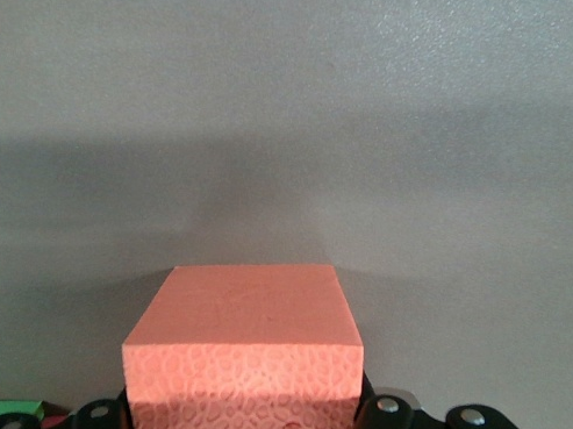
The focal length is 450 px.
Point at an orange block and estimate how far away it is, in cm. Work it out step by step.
Position in the image: (242, 356)
Opposite edges: (124, 370), (362, 370)
Apparent size = 362 − 124 = 238 px
True size ≈ 6.0 cm
Distance = focal length × true size ÷ apparent size = 450 × 6.0 ÷ 238 = 11.3 cm
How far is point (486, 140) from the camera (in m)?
0.156
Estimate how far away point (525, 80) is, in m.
0.151
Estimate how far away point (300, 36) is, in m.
0.148
